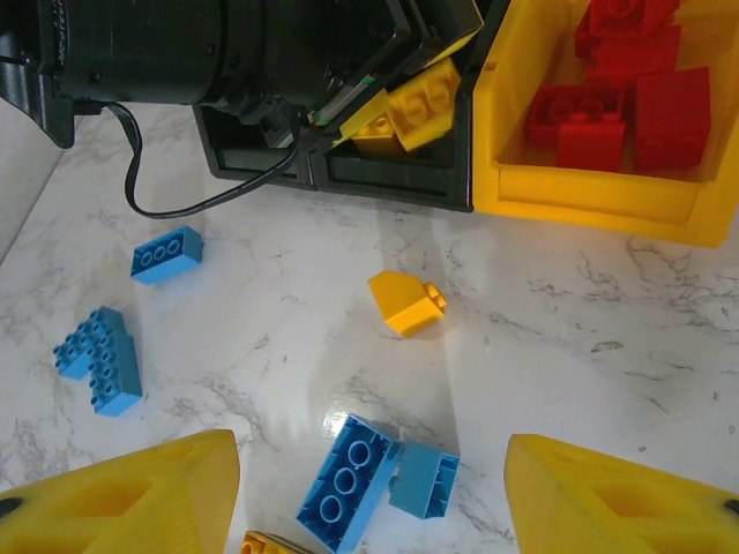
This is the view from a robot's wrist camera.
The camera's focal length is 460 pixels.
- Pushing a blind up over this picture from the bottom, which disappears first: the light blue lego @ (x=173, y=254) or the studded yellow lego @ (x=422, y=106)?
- the light blue lego
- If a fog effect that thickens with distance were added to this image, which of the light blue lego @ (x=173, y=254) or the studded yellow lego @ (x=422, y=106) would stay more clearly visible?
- the studded yellow lego
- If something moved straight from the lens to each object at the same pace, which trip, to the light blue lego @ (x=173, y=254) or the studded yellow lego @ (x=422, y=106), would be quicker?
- the studded yellow lego
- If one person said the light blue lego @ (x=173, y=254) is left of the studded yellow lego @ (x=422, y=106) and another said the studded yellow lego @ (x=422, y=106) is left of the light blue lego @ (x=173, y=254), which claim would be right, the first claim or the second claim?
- the first claim
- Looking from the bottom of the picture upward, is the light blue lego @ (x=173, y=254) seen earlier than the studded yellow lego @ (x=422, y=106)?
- yes
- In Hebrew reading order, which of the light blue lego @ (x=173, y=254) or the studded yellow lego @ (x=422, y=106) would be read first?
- the studded yellow lego
